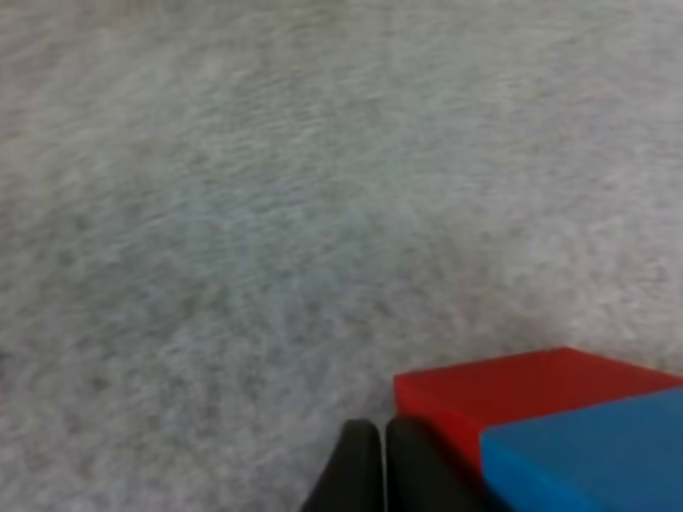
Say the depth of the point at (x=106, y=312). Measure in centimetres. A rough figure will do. The depth is 12 cm.
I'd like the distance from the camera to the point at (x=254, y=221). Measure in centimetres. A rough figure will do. That's 12 cm.
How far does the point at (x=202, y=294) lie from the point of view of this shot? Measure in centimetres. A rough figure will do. Looks like 12 cm.
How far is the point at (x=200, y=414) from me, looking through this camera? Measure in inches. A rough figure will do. Around 5 in.
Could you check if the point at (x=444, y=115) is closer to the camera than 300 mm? Yes.
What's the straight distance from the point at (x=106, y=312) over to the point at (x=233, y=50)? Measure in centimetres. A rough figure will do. Roughly 5 cm in a straight line.
